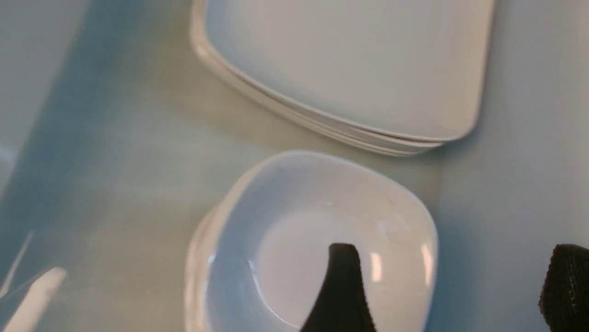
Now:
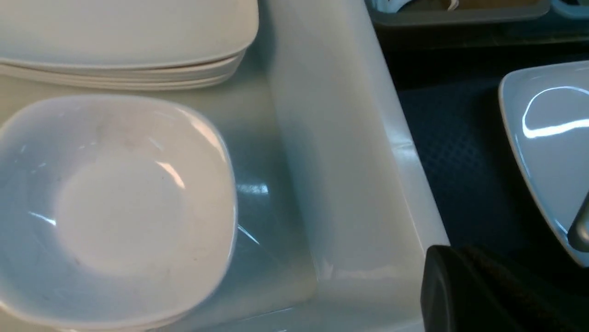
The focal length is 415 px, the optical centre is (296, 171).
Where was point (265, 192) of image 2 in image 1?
hidden
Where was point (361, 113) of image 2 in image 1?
hidden
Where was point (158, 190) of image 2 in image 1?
hidden
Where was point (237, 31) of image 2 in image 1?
[447, 120]
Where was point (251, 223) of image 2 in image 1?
hidden
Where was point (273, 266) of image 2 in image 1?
out of view
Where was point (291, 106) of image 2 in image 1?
[465, 205]
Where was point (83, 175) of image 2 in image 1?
[289, 223]
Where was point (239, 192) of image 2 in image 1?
hidden
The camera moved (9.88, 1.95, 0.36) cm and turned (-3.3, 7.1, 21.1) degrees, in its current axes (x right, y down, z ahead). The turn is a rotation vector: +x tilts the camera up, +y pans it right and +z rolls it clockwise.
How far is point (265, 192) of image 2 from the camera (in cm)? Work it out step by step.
Match in image 1: hidden, so can't triangulate
Depth ~ 36.4 cm
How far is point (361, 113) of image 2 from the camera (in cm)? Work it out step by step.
Match in image 1: hidden, so can't triangulate
Depth ~ 26.4 cm
